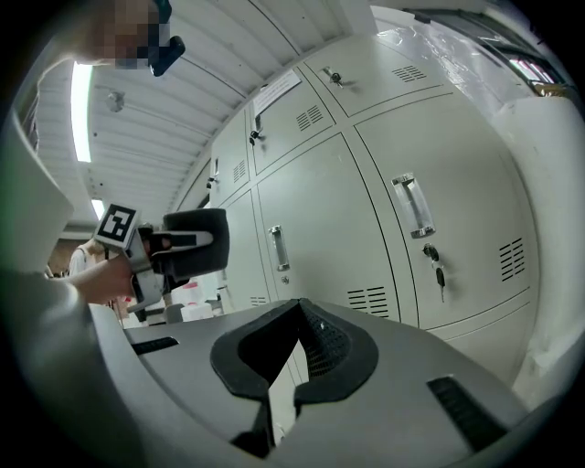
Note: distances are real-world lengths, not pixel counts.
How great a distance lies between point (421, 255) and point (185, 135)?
2.496 meters

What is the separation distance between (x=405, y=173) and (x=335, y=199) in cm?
13.7

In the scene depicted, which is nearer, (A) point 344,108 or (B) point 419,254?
(B) point 419,254

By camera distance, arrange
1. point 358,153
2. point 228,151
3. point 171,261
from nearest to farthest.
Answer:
point 171,261, point 358,153, point 228,151

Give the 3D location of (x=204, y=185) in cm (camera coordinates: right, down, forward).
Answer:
(-163.7, -82.9, 212.7)

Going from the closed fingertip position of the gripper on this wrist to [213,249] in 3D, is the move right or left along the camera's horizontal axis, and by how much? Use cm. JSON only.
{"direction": "left", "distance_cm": 14.5}

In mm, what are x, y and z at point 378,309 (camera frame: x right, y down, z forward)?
(145, 137, 202)

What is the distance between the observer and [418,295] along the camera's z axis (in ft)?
0.555

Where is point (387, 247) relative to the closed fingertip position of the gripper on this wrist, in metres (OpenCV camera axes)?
(0.158, -0.027, 0.098)

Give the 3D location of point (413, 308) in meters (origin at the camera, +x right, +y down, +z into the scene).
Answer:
(0.195, 0.128, 0.170)

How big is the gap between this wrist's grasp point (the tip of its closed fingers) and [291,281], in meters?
0.207

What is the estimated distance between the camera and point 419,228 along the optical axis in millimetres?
178

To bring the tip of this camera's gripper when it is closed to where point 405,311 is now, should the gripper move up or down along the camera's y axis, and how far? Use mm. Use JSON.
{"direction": "down", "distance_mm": 81}

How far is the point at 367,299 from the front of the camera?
8.44 inches

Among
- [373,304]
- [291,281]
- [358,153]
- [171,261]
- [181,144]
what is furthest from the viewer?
[181,144]

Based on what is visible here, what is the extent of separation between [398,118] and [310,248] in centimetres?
32.5

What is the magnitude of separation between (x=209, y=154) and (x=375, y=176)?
2168mm

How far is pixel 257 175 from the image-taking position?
1.279 ft

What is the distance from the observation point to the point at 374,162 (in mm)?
219

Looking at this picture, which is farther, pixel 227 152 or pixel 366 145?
pixel 227 152

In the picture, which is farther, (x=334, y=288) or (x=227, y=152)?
(x=227, y=152)

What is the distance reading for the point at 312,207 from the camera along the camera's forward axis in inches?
11.23

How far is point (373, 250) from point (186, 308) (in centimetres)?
186.5

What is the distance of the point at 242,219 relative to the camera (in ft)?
1.352

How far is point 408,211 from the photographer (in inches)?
7.41

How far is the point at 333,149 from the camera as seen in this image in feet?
0.865

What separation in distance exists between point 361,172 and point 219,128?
2.066m
